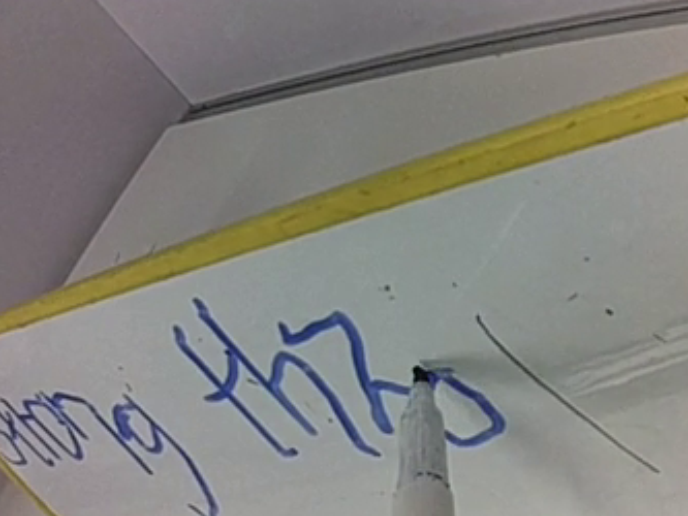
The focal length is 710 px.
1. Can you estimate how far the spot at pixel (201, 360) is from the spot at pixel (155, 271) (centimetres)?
2.6 centimetres
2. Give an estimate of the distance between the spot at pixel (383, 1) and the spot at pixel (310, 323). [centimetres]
54.2 centimetres
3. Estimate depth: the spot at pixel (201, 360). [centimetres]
17.2 centimetres
